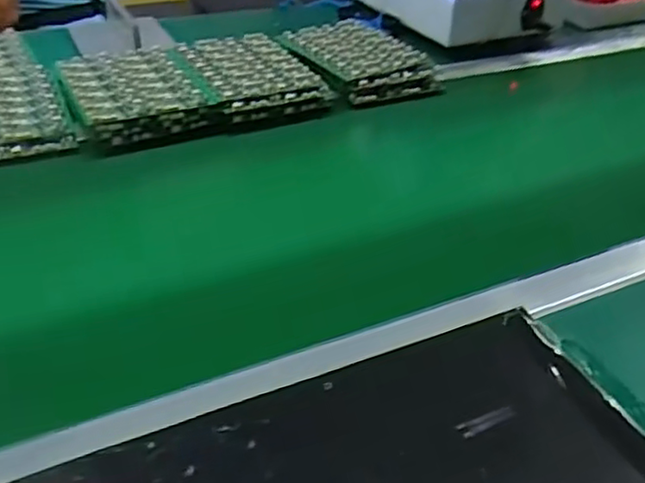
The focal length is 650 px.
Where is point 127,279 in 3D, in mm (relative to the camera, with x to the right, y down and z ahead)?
(-358, 70, 1202)

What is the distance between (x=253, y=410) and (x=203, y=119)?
1.370 feet

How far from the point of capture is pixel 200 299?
1221 mm

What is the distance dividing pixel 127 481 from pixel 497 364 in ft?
0.95

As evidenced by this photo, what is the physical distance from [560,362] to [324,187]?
73.9cm

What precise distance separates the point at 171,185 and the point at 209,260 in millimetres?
161

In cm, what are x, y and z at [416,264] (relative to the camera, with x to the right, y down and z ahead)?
(16.5, 4.0, 114.5)

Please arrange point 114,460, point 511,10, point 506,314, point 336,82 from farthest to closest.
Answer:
point 511,10 > point 336,82 > point 506,314 > point 114,460

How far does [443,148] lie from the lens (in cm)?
115.8

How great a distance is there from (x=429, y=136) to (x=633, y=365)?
2.253 ft

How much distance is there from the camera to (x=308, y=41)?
0.97 metres

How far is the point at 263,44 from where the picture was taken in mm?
939

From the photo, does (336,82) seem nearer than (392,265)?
Yes

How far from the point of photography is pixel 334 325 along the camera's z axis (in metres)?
1.18

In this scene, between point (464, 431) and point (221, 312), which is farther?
point (221, 312)

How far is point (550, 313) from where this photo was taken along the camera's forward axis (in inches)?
22.89

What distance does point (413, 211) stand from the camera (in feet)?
3.81

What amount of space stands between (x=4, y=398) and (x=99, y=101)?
587 millimetres

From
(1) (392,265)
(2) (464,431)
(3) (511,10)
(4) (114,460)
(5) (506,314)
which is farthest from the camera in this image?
(1) (392,265)

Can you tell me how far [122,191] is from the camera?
1.22 meters

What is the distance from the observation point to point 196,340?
1210 mm

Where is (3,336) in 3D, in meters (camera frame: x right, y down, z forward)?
(-0.533, 0.159, 1.092)

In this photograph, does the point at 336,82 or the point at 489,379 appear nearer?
the point at 489,379
